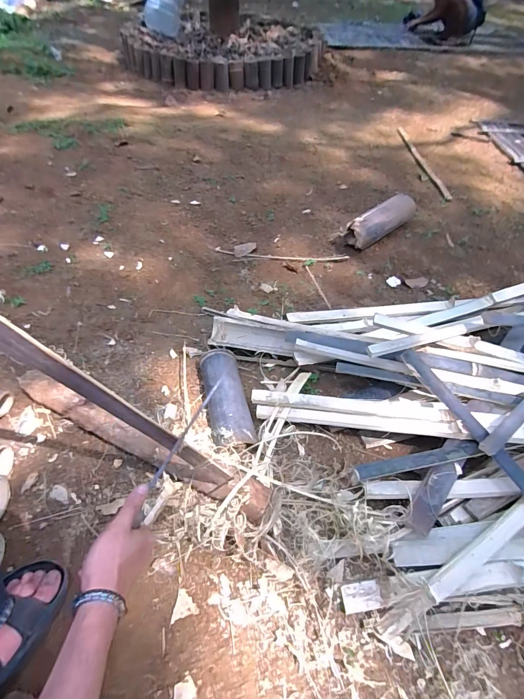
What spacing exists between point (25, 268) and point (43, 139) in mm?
979

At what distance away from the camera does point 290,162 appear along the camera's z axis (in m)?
1.675

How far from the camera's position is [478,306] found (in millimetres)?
1021

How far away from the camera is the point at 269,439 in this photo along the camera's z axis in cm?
73.7

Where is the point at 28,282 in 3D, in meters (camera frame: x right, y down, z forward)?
(-0.710, -0.204, 1.067)

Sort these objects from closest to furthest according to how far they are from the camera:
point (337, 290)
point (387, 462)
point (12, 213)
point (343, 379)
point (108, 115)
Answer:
point (387, 462) < point (343, 379) < point (337, 290) < point (12, 213) < point (108, 115)

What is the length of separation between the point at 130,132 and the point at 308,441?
1.759 m

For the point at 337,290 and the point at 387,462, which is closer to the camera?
the point at 387,462

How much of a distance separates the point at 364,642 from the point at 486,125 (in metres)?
2.589

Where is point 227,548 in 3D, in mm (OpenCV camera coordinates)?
(-60, 344, 607)

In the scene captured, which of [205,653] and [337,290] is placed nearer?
[205,653]

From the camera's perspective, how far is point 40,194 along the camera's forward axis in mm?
1359

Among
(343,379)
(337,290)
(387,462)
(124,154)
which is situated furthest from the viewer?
(124,154)

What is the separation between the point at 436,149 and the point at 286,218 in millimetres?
1108

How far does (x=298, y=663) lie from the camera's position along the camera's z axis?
532 mm

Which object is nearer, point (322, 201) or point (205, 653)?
point (205, 653)

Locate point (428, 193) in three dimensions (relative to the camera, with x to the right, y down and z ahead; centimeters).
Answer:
(72.2, -67.3, 151.8)

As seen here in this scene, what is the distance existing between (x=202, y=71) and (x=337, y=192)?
4.804 feet

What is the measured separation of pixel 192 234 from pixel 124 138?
2.671 ft

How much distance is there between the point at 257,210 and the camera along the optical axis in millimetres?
1395

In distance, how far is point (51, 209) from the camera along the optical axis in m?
1.297

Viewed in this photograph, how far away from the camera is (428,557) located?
607 mm

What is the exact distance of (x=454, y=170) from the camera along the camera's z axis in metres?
1.697
